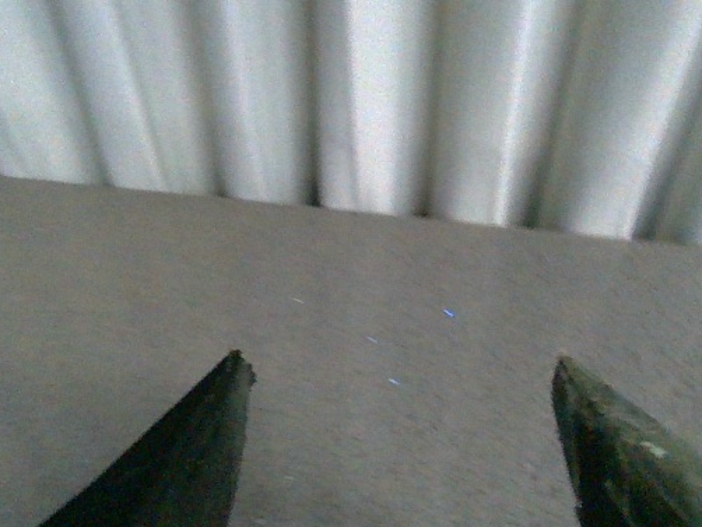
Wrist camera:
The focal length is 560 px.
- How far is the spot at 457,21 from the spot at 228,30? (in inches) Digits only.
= 8.7
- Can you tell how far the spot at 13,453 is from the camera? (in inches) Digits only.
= 16.1
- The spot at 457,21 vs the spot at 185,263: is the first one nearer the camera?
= Yes
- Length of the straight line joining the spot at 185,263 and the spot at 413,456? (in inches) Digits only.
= 13.3
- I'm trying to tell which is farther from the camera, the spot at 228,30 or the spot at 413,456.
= spot at 228,30
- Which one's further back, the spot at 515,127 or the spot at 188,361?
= spot at 515,127
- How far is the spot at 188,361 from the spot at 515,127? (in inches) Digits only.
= 15.5
